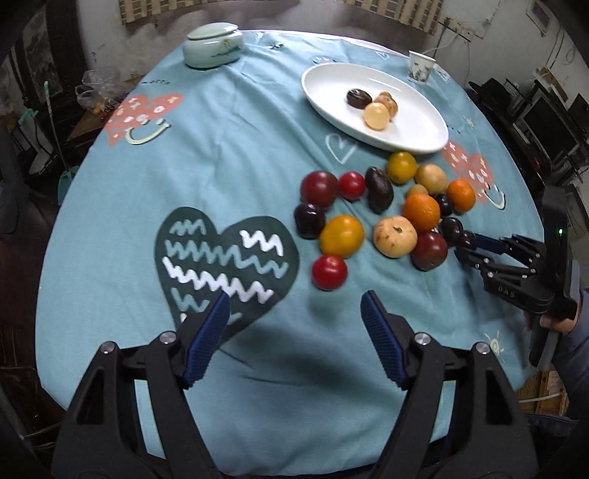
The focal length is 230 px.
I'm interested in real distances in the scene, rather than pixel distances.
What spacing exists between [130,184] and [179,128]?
0.344 feet

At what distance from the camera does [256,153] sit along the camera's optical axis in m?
0.26

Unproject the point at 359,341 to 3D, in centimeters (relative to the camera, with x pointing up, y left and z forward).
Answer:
(-9.5, -5.7, 17.7)

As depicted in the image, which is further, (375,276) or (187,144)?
(187,144)

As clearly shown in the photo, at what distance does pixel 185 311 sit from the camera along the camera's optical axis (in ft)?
0.57

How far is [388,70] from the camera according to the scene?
0.42 metres

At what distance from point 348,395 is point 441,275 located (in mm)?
162

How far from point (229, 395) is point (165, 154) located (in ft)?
0.90

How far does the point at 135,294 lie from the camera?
171 mm

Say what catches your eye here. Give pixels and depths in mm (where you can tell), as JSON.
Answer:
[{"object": "paper cup", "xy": [419, 68], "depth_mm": 381}, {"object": "red tomato", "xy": [328, 271], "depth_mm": 178}, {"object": "pale green lidded jar", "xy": [213, 44]}, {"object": "white plate", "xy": [416, 137], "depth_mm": 301}]

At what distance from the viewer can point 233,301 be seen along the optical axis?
177 millimetres

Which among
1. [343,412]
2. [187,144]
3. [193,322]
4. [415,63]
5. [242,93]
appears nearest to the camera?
[193,322]

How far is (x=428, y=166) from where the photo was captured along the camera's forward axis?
245 mm

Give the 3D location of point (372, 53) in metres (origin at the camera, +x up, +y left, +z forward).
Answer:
(0.512, -0.223, 0.465)

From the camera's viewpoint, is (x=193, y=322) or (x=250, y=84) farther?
(x=250, y=84)

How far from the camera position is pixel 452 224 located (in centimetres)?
21.8

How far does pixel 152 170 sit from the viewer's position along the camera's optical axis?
22.9 centimetres

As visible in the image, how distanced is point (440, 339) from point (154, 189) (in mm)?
353
